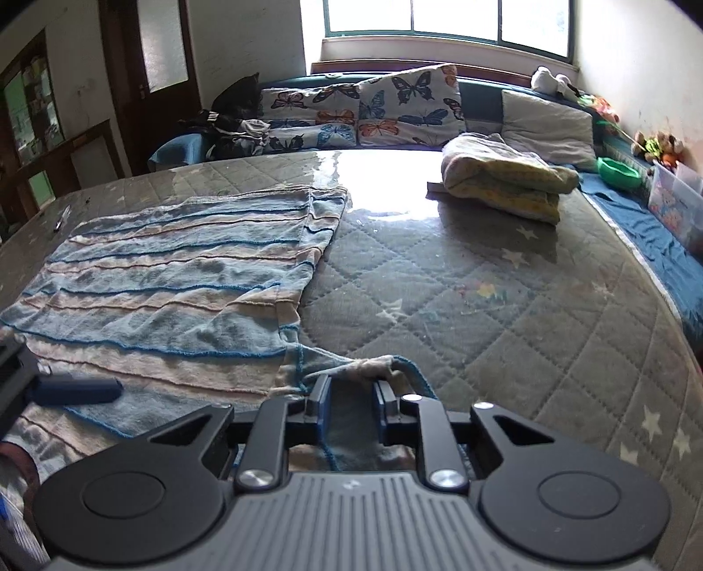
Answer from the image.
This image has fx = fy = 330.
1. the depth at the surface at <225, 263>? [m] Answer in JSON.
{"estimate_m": 0.256}
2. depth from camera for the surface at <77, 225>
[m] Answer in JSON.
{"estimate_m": 0.357}
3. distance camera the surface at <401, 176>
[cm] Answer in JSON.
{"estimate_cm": 38.5}
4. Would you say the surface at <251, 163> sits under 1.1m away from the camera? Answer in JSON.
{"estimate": true}
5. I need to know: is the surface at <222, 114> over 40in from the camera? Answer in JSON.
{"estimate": true}
